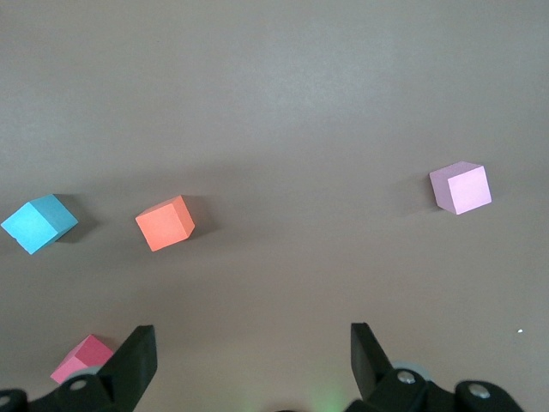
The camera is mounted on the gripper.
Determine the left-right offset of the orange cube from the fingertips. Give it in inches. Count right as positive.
-6.0

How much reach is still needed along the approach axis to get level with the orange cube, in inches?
13.4

